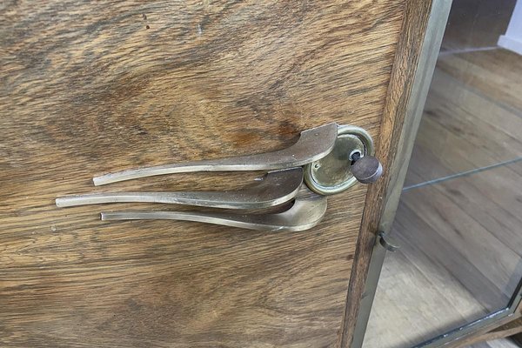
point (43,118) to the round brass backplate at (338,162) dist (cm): 18.1
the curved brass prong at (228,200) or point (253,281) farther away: point (253,281)
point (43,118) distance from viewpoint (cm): 37.0
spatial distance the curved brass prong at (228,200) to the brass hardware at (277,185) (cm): 3.2
